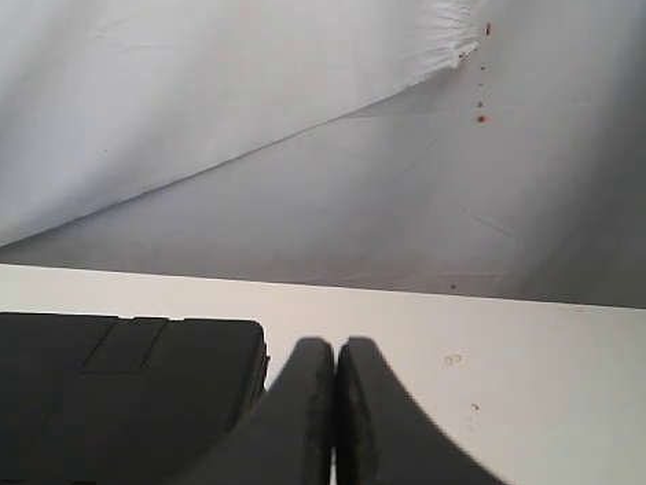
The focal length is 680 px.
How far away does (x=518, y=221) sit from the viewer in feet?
3.03

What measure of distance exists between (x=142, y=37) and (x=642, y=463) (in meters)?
0.71

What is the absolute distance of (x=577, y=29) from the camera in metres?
0.83

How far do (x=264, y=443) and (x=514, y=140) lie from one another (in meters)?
0.86

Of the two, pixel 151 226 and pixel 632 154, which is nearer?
pixel 632 154

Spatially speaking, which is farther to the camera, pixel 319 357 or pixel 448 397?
pixel 448 397

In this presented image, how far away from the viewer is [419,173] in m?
0.91

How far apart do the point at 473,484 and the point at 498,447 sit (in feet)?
1.44

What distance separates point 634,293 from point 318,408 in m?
0.97

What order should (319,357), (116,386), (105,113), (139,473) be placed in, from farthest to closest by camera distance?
(105,113) → (116,386) → (139,473) → (319,357)

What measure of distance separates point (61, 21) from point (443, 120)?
19.51 inches

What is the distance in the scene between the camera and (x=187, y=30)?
0.85 metres

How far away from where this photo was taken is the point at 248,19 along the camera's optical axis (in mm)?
838

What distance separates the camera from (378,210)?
92.9cm

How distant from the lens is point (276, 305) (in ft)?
2.16

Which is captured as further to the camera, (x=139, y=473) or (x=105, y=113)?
(x=105, y=113)

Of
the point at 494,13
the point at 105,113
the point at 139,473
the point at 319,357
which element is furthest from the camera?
the point at 105,113

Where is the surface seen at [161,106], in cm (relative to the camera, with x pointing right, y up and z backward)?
(-21.1, 17.8, -88.7)

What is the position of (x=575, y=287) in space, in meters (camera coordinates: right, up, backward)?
(0.354, -0.064, -0.956)

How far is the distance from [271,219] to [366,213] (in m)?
0.13

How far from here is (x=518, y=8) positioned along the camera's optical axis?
0.83 meters

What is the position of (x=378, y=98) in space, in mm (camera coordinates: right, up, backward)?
(71, 185, -866)

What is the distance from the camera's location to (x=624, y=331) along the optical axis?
0.64 metres
